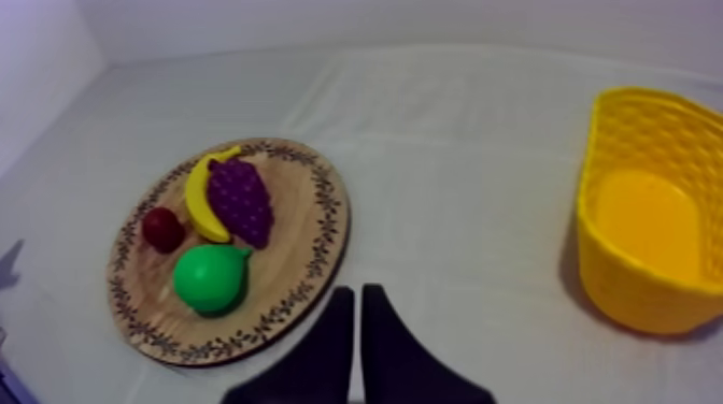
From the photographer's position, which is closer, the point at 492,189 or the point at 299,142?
the point at 492,189

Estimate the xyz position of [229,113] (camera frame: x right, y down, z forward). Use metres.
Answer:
(-0.215, -0.136, 0.590)

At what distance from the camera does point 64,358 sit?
35.9 cm

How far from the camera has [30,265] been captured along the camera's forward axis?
0.461 m

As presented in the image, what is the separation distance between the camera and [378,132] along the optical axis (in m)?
0.505

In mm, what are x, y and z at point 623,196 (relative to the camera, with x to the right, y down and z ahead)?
(263, -8, 385)

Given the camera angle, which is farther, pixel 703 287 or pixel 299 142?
pixel 299 142

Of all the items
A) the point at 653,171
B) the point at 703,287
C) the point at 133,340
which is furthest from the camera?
the point at 653,171

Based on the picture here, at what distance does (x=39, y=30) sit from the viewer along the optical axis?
0.661 meters

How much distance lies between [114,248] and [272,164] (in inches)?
8.99

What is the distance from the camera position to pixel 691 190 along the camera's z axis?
1.184 feet

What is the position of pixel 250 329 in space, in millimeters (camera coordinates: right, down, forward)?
(-109, 111, 348)

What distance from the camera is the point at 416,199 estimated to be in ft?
1.405

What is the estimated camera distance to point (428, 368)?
0.075m

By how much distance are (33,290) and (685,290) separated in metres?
0.714

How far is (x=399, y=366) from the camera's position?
76mm

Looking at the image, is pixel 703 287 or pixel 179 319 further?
pixel 179 319

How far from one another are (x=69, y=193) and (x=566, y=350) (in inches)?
27.97

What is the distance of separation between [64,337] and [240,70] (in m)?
0.510

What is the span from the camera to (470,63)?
1.884 feet

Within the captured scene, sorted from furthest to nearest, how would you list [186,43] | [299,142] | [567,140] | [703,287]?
[186,43], [299,142], [567,140], [703,287]

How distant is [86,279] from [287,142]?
316mm

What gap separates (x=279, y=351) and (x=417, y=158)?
255 mm
